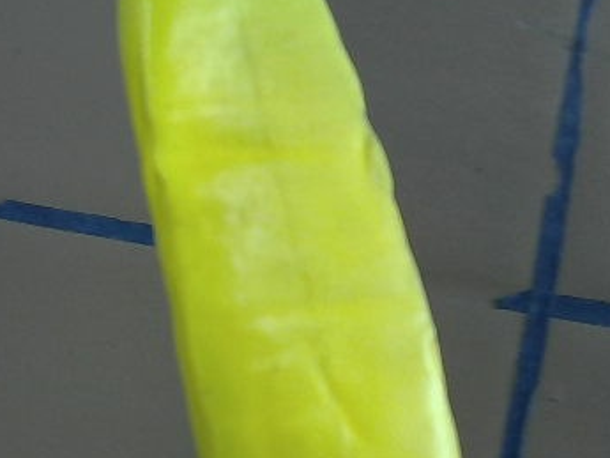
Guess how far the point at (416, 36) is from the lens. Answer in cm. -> About 37.3 cm.
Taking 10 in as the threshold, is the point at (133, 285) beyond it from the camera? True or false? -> true
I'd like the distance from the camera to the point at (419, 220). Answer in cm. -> Depth: 35.6 cm.
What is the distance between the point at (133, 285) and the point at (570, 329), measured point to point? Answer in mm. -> I'd say 195 mm.
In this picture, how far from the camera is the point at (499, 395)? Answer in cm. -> It's 33.5 cm away.
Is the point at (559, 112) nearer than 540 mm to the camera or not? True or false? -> true
